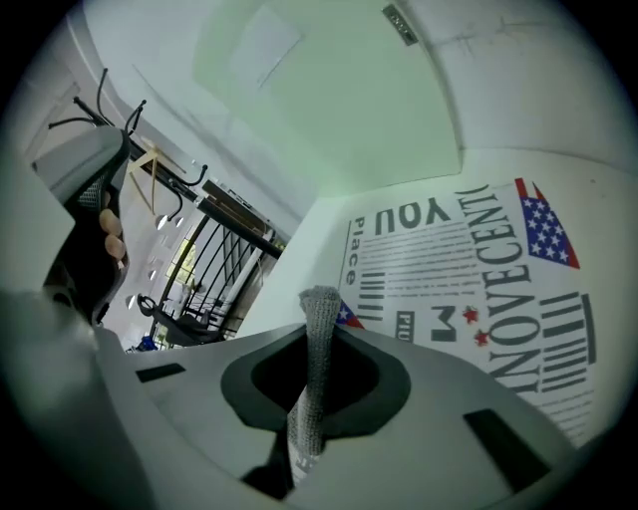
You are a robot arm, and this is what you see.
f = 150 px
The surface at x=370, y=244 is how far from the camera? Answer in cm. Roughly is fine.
12 cm or so.
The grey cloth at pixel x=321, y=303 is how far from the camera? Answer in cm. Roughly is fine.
9 cm or so.
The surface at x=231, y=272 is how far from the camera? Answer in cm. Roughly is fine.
278 cm or so.
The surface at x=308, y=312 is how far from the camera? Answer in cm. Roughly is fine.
9 cm or so.
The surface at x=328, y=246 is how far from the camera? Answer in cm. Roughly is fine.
21 cm or so.
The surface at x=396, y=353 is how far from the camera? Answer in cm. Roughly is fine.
6 cm or so.
